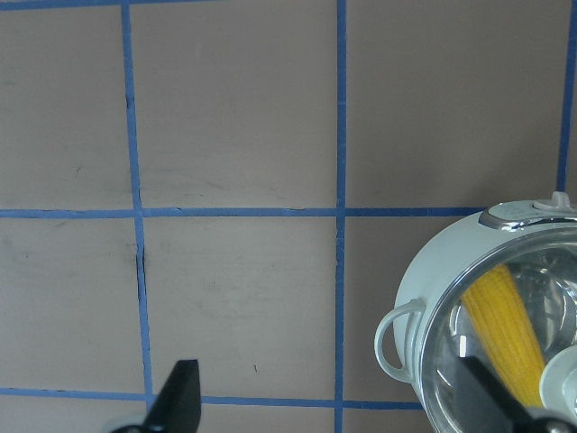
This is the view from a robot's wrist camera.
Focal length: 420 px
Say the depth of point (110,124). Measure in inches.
The camera is 18.9 in from point (110,124).
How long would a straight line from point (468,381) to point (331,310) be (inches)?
Straight line: 14.4 in.
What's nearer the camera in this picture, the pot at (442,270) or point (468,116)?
Should be the pot at (442,270).
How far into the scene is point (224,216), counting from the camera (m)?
Looks like 0.486 m.
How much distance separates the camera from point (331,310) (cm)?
Point (331,310) sits about 49.3 cm away.
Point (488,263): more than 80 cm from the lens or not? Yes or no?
No
